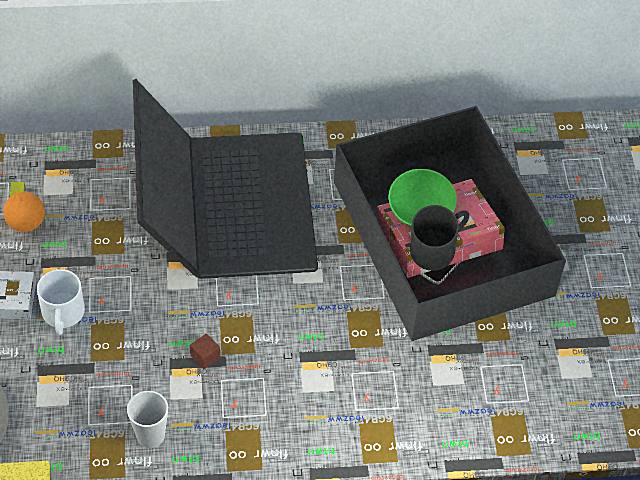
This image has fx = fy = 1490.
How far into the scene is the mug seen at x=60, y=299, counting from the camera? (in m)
It's about 2.80m away.
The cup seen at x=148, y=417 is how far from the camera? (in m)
It's about 2.64m away.
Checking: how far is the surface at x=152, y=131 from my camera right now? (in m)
I'd say 2.86m.
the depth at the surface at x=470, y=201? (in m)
About 2.89m from the camera.
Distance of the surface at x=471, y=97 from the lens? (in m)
Somewhere near 3.16m.
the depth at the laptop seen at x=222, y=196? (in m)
Around 2.95m.
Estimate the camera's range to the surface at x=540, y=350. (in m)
Looks like 2.78m.
